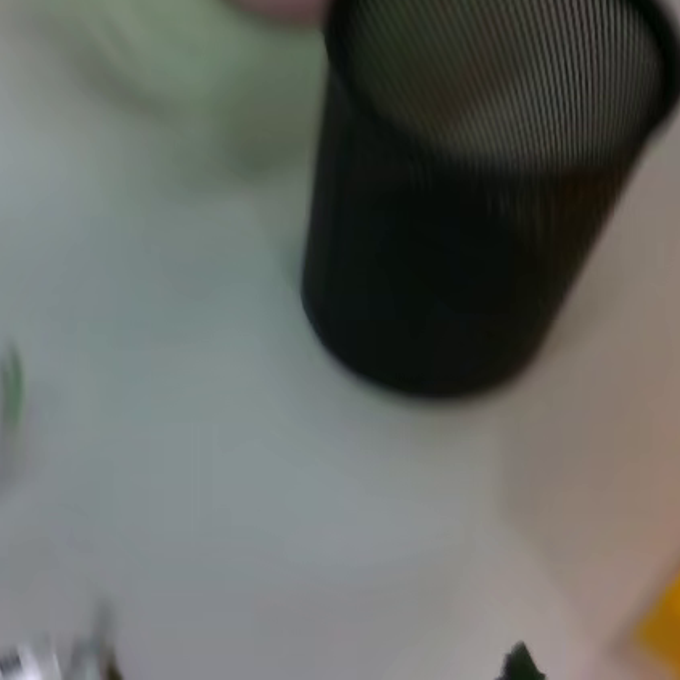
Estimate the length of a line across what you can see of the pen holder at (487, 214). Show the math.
Physical size: about 7.8 cm
Opposite edges: (329, 77), (600, 231)
Size in the image = sqrt((600 - 329)^2 + (231 - 77)^2) = 312 px
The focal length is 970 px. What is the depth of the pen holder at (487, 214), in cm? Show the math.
Depth = focal length * physical size / size in the image = 970 * 7.8 / 312 = 24.2 cm
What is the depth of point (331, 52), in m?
0.24
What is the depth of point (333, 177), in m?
0.25
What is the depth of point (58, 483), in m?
0.28
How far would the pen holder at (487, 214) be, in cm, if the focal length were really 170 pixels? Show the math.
Depth = focal length * physical size / size in the image = 170 * 7.8 / 312 = 4.2 cm
